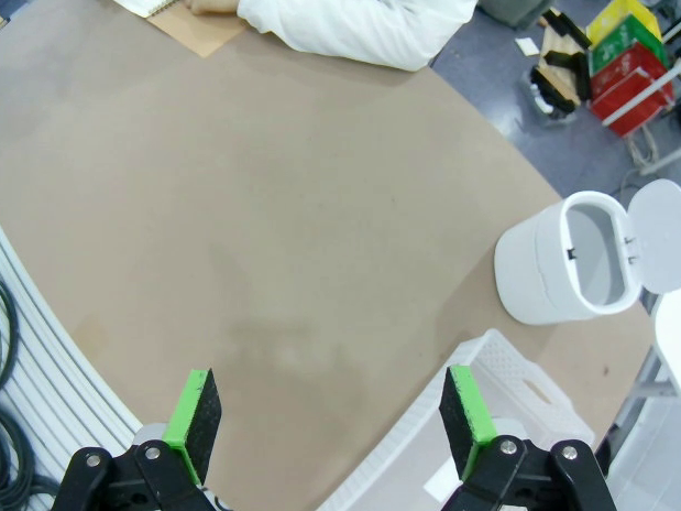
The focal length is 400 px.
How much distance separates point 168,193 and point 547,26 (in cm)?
239.3

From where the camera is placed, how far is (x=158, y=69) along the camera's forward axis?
46.7cm

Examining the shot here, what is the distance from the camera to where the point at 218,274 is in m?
0.42

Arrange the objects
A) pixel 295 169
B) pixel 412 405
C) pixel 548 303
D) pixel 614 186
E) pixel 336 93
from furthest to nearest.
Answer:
pixel 614 186, pixel 336 93, pixel 295 169, pixel 412 405, pixel 548 303

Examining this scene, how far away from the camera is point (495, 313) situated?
0.47 metres

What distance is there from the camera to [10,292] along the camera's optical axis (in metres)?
0.50

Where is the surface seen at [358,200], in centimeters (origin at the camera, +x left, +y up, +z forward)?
(-2.1, 6.4, 47.0)

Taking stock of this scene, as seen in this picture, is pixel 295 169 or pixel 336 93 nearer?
pixel 295 169

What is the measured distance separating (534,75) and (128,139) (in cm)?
181.6

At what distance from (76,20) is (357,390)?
696mm

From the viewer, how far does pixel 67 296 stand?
0.39m

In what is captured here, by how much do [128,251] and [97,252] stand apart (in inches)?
1.59

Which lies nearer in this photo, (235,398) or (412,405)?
(235,398)

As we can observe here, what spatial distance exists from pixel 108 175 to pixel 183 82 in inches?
6.20

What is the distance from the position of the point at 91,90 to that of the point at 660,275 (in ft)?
2.41

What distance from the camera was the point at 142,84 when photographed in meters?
0.46

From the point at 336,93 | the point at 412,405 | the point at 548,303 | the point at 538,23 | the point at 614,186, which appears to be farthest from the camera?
the point at 538,23

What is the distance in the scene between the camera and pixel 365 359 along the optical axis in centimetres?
43.0

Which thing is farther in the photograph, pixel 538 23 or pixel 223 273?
pixel 538 23

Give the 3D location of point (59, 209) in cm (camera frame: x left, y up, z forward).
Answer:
(34.3, 5.8, 40.4)

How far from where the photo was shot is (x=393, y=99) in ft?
1.68

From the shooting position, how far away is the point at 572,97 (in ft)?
5.30

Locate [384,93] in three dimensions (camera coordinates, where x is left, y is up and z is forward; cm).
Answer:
(-6.0, 22.1, 51.4)
